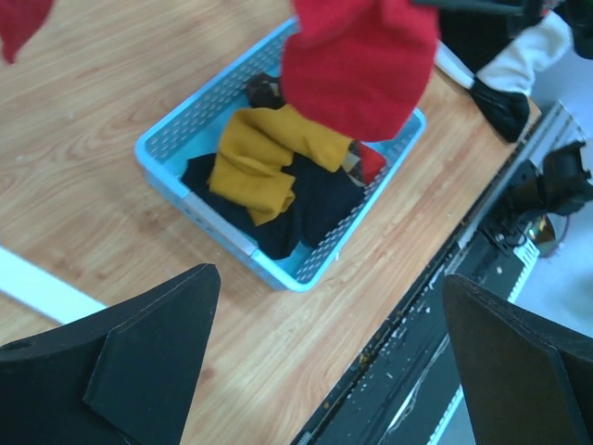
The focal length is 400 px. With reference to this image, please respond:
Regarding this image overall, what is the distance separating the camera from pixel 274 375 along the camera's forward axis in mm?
433

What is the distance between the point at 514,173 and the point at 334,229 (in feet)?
1.307

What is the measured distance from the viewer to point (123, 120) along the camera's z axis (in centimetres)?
45.4

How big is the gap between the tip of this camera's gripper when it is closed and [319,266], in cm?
24.9

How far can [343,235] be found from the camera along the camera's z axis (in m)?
0.419

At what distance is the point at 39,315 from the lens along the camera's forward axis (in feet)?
1.231

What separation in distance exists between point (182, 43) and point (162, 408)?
1.626 ft

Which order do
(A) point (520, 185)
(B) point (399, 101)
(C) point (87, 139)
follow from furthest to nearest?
(A) point (520, 185) > (C) point (87, 139) > (B) point (399, 101)

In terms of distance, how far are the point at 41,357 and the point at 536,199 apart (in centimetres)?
65.6

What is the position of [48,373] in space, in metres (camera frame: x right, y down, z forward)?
(-0.039, 0.024, 0.065)

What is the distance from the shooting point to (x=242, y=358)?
426mm

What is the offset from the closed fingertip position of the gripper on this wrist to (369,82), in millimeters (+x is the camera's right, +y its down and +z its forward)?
(29, -96, 67)

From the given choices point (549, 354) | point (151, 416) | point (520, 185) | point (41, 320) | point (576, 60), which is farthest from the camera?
point (576, 60)

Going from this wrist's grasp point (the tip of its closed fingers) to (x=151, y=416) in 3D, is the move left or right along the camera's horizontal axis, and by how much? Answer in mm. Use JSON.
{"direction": "left", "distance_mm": 47}

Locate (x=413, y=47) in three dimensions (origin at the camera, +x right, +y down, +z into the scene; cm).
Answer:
(5.7, -8.4, 18.9)

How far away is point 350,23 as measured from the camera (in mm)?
183

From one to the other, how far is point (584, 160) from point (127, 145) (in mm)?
568

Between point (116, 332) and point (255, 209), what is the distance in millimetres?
354

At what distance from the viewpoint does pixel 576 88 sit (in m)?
0.759

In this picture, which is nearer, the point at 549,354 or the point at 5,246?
the point at 549,354

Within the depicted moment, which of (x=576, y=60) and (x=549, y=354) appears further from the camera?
(x=576, y=60)

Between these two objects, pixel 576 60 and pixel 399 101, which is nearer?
pixel 399 101

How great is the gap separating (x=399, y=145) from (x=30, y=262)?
424mm

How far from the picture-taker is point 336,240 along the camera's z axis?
0.419 meters

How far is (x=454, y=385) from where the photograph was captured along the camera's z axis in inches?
19.74

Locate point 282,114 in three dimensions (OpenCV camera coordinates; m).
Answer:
(-0.014, -0.115, 0.430)

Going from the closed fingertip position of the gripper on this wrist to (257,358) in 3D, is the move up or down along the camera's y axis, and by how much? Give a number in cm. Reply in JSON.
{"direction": "down", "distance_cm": 12.6}
